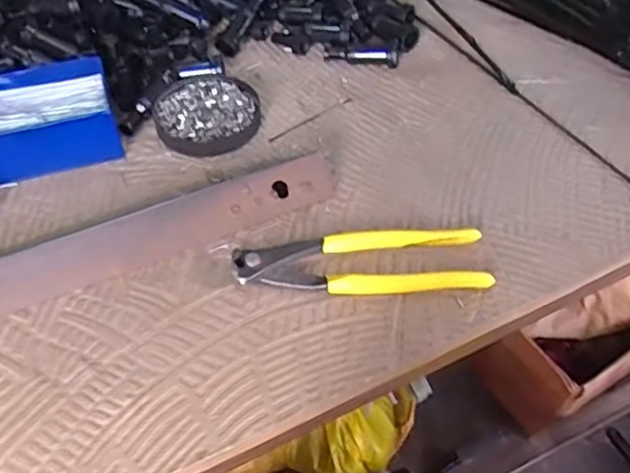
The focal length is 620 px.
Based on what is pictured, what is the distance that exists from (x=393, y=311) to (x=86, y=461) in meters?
0.197

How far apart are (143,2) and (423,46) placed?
25.9 centimetres

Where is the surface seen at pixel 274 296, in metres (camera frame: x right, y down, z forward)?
(-0.026, 0.039, 0.403)

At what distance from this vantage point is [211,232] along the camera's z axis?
1.424 ft

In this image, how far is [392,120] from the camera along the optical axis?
0.520 m

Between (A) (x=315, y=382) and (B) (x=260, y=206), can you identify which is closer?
(A) (x=315, y=382)

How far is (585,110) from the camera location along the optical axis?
52.3 centimetres

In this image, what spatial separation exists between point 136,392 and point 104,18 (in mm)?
340

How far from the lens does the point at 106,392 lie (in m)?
0.361

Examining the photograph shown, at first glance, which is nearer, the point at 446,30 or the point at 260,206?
the point at 260,206

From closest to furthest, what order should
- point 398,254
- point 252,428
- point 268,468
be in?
1. point 252,428
2. point 398,254
3. point 268,468

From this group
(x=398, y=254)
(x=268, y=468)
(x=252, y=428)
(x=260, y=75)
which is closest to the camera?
(x=252, y=428)

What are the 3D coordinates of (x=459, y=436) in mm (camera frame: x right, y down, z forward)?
(261, 362, 1128)

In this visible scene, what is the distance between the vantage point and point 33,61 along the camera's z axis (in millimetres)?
490

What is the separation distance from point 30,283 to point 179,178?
0.132 m

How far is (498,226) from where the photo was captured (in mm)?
442

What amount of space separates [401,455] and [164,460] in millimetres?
844

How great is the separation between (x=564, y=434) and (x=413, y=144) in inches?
28.40

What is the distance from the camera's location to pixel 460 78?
1.807 feet

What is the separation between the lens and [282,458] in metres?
1.095

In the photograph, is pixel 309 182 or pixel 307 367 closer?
pixel 307 367

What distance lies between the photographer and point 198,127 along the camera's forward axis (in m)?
0.501

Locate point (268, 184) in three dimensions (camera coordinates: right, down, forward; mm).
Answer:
(-33, -37, 443)
